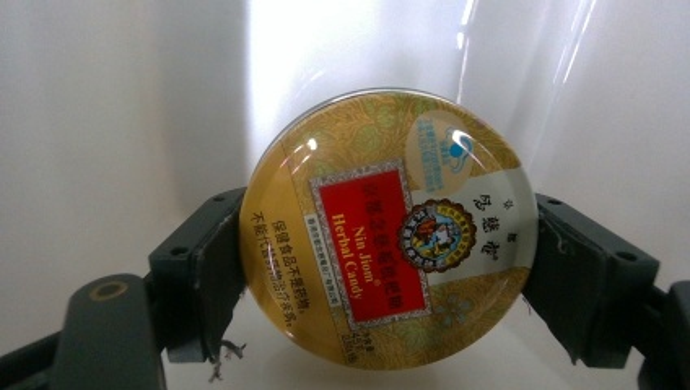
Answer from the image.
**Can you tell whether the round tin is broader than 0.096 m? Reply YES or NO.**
NO

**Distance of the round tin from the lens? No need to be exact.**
The round tin sits about 0.08 m away.

